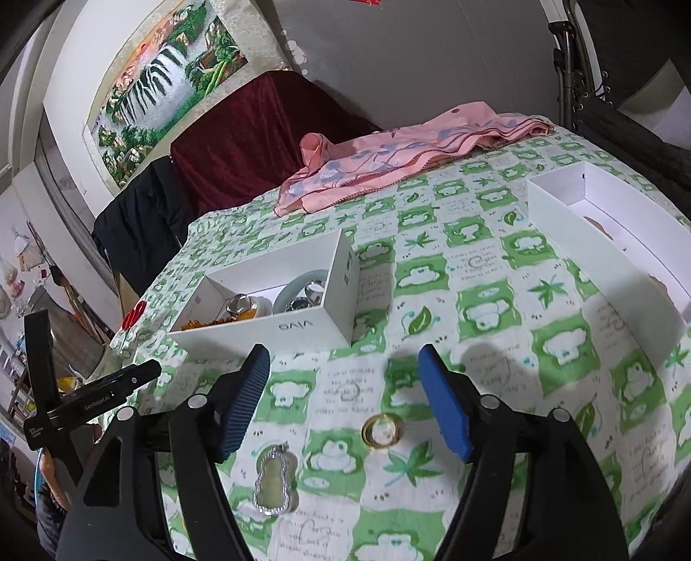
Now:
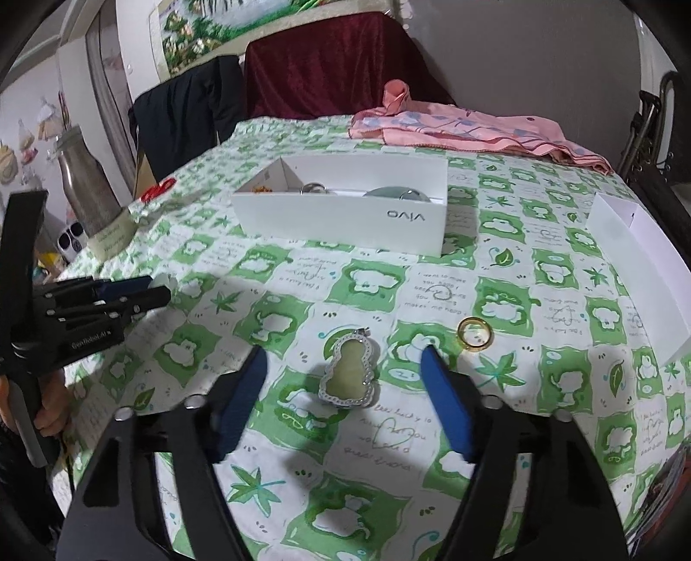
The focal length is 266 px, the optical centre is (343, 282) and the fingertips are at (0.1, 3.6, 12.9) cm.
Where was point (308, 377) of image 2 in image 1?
[248, 489]
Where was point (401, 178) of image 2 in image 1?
[311, 261]
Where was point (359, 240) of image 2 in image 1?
[277, 349]
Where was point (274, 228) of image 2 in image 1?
[213, 352]
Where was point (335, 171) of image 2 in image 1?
[254, 274]
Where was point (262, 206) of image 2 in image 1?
[193, 339]
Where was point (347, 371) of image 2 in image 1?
[273, 482]
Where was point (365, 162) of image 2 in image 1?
[276, 257]
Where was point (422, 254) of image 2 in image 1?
[333, 348]
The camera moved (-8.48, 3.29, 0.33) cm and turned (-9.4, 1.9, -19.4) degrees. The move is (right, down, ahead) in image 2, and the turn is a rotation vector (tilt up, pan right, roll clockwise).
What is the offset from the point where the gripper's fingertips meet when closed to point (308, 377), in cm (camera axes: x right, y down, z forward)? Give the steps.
In image 1: (248, 489)
Lens distortion: too large to triangulate
Depth ≈ 13.8 cm
Right of the camera ≈ -1.9 cm
Down from the camera ≈ 5.2 cm
Offset = (right, down, depth) − fingertips = (-1.9, 5.2, 13.8) − (0.1, 3.6, 12.9) = (-2.0, 1.6, 0.9) cm
Would closing now pinch that exact spot? maybe
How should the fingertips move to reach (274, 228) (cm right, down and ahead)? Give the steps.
In image 1: (213, 352)
Lens distortion: too large to triangulate
Depth ≈ 22.9 cm
Right of the camera ≈ -6.2 cm
Down from the camera ≈ -4.9 cm
Offset = (right, down, depth) − fingertips = (-6.2, -4.9, 22.9) − (0.1, 3.6, 12.9) = (-6.3, -8.5, 10.0) cm
Would closing now pinch that exact spot? no
